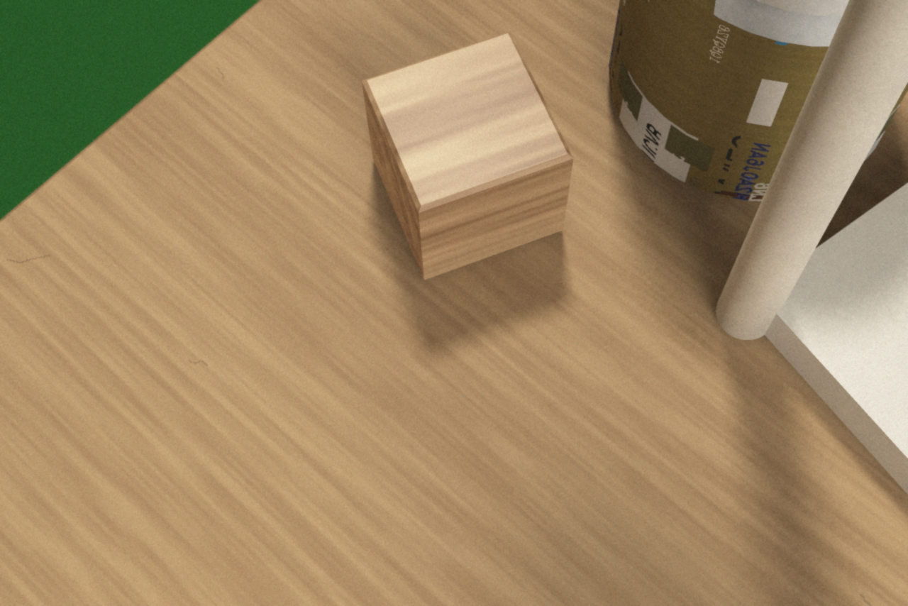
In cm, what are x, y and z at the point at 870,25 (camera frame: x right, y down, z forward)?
(7.2, -4.8, 21.8)

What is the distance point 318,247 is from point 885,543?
6.70 inches

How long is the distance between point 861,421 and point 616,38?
4.85 inches

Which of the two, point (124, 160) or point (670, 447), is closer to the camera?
point (670, 447)

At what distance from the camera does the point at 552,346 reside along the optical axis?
0.344 m

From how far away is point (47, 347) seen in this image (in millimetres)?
346

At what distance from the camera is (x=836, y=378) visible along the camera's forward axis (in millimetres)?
323

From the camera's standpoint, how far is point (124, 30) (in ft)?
4.575

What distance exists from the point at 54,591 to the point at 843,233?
225 mm

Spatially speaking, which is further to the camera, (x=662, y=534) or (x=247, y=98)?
(x=247, y=98)

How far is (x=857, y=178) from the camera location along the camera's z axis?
36.4 cm

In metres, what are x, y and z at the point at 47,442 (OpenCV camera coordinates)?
(-0.107, 0.037, 0.335)

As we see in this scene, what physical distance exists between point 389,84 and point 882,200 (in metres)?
0.145

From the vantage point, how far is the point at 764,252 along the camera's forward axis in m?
0.299

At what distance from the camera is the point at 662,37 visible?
31.4cm

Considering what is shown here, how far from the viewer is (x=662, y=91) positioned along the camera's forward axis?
1.085ft
